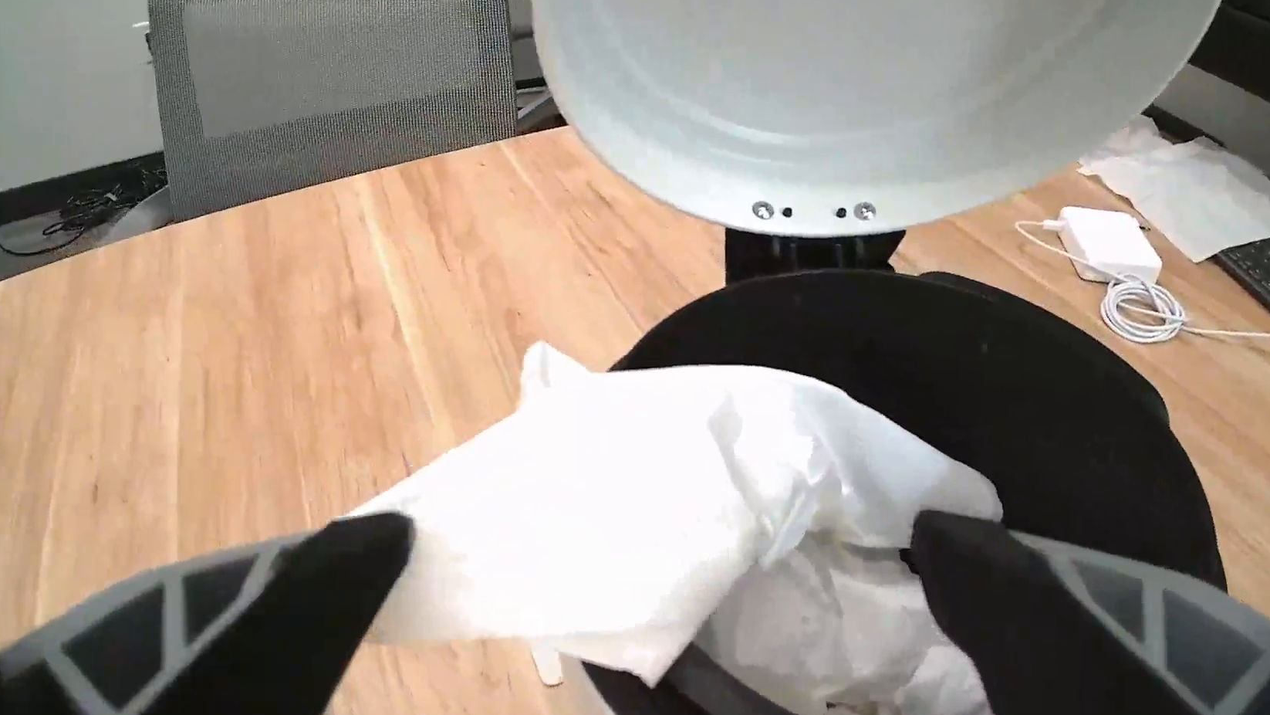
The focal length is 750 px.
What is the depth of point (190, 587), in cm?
7.5
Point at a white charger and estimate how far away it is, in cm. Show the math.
Pixel: (1107, 248)
Opposite edges: (1063, 241), (1155, 251)
Apparent size = √((1155 − 1063)² + (251 − 241)²) = 93 px
Physical size ≈ 8.6 cm
Distance from the camera = focal length × physical size ÷ apparent size = 750 × 8.6 ÷ 93 = 69.4 cm
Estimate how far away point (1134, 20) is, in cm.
19.6
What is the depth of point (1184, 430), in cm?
51.8
